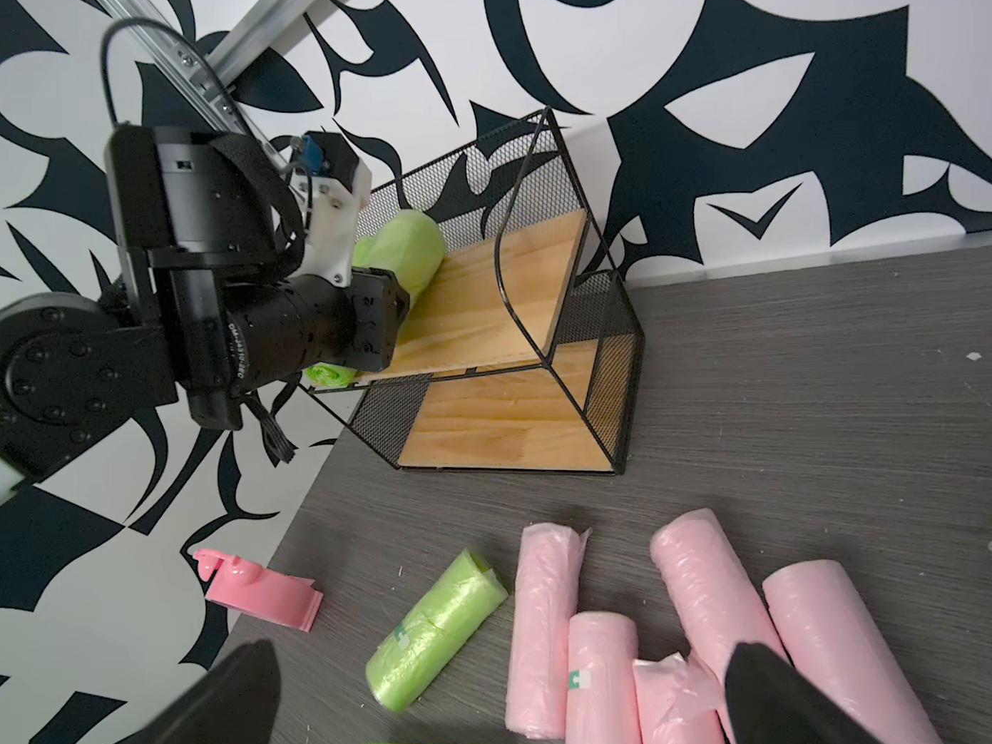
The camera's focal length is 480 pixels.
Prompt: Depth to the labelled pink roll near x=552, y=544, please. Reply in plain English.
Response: The depth of the labelled pink roll near x=552, y=544 is 15.4 inches.

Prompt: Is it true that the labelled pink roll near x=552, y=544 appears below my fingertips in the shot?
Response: No.

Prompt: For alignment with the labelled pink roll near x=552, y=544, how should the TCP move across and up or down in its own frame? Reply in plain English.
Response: The alignment correction needed for the labelled pink roll near x=552, y=544 in the gripper's frame is 1.3 inches right and 7.5 inches down.

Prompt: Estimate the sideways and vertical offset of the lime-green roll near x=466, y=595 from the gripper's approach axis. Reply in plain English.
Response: To center the lime-green roll near x=466, y=595 on the tool axis, the gripper moves 1.6 inches left and 9.5 inches down.

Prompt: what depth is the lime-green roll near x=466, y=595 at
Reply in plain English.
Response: Seen from the camera, the lime-green roll near x=466, y=595 lies at a depth of 16.2 inches.

